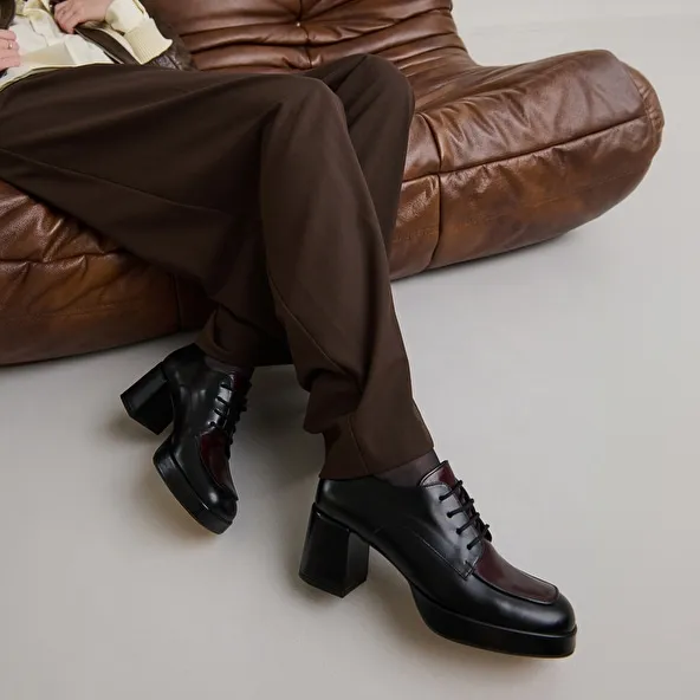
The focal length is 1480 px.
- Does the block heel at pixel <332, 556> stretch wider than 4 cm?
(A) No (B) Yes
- (B)
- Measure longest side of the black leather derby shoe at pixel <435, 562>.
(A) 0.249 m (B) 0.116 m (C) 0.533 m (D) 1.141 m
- (A)
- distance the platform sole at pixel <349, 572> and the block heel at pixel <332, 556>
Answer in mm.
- 21 mm.
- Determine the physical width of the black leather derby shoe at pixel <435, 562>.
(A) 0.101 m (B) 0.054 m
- (A)
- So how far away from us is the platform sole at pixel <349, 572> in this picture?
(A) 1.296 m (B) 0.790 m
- (A)
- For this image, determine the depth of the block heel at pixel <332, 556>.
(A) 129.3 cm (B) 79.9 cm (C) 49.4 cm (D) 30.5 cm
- (A)
